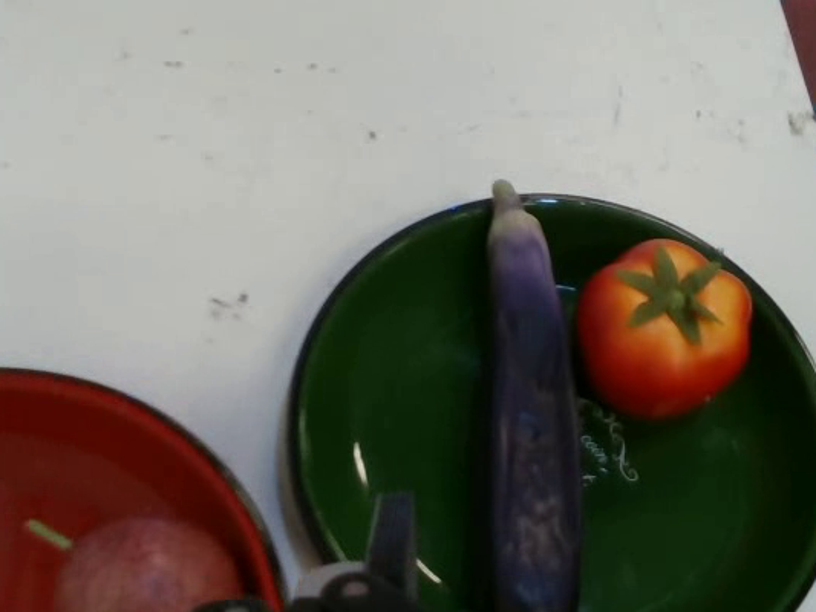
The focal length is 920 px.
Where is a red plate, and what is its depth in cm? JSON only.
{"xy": [58, 450], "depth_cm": 37.3}
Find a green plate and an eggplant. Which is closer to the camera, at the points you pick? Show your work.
Green plate: at (709, 504), depth ~ 39.7 cm
Eggplant: at (535, 462), depth ~ 35.7 cm
Depths: 35.7 < 39.7
Closer: eggplant
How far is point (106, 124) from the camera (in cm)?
47.7
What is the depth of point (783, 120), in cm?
51.2
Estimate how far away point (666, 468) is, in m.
0.404
